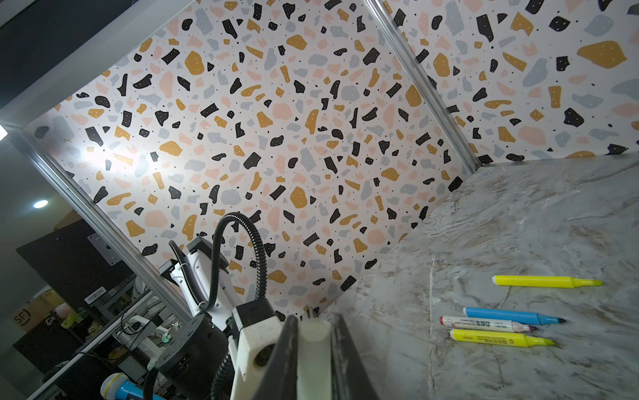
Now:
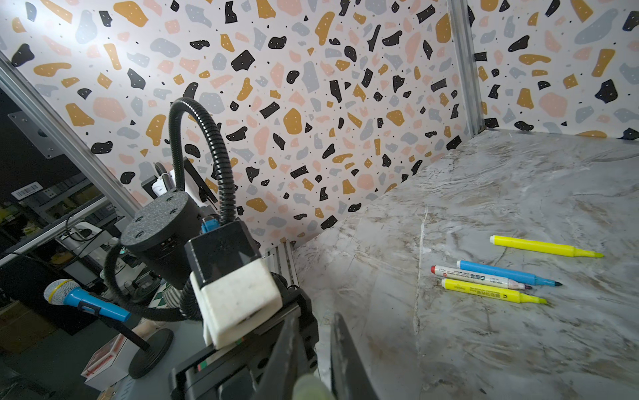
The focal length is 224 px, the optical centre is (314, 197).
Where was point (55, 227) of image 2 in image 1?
[113, 324]
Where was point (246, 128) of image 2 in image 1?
[260, 211]
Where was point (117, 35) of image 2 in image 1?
[162, 165]
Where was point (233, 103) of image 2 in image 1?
[247, 194]
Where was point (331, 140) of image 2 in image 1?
[335, 206]
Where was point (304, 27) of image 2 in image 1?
[295, 125]
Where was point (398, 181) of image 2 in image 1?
[408, 230]
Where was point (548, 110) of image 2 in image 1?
[529, 140]
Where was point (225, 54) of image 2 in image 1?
[238, 159]
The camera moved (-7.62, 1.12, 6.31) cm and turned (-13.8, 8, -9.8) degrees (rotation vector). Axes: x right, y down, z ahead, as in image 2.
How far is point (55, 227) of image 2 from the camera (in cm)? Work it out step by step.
Same point in image 1: (113, 324)
Lens distortion: small, but non-square pixels can throw off triangulation
Estimated depth ≈ 58.2 cm
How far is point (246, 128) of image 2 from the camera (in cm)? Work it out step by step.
Same point in image 1: (260, 211)
Lens distortion: small
Corrected for the turn = (260, 211) rotated by (13.8, -8, 9.8) degrees = (227, 143)
Disparity in x = 227 − 246 = -19 px
Pixels from centre = 227 − 314 = -87 px
Depth = (focal length × move right − pixels from centre × move ahead) ÷ disparity = (224 × (-7.62) − (-87) × 6.31) ÷ (-19) = (-1706.88 − (-548.97)) ÷ (-19) = -1157.91 ÷ (-19) = 60.9 cm
